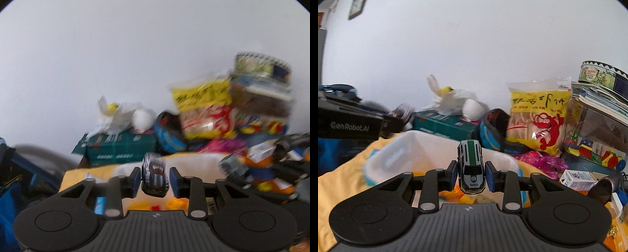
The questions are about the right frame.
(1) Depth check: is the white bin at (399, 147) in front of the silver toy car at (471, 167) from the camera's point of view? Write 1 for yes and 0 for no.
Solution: 0
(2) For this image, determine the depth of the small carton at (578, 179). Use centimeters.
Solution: 27.1
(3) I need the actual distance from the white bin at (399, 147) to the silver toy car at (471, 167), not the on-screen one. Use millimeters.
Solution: 232
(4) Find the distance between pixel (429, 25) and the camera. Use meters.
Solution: 0.590
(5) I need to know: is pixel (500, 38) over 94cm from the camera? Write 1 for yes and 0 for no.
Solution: 0
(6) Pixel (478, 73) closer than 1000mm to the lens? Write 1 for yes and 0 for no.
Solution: 1
